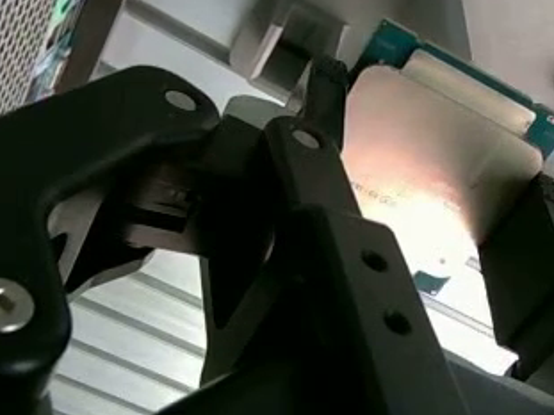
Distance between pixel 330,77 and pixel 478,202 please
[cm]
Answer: 4.1
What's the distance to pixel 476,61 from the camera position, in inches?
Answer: 12.6
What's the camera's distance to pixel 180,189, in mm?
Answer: 108
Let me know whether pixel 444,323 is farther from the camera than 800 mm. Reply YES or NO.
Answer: NO
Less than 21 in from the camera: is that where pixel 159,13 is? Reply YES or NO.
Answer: YES
